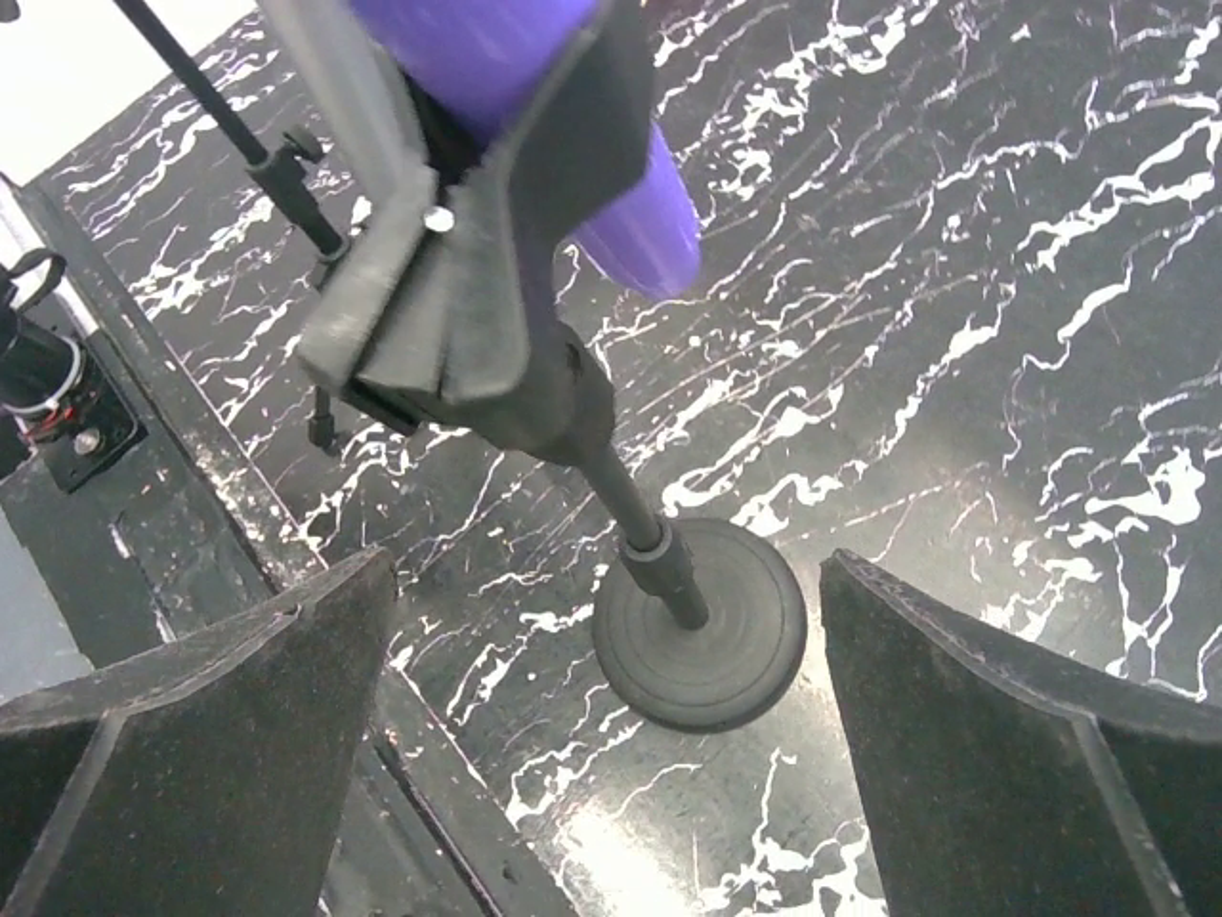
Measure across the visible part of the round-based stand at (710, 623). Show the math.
True size ≈ 10.8 cm
Edges: (614, 690), (790, 568)
Size in the image = √((790 - 614)² + (690 - 568)²) = 214 px
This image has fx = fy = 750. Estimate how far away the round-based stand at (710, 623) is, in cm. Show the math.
Distance from the camera = focal length × true size / size in the image = 750 × 10.8 / 214 = 37.9 cm
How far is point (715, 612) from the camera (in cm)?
37.5
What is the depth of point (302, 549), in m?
0.467
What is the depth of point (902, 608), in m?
0.108
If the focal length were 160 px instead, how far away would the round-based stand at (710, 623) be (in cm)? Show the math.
Distance from the camera = focal length × true size / size in the image = 160 × 10.8 / 214 = 8.1 cm
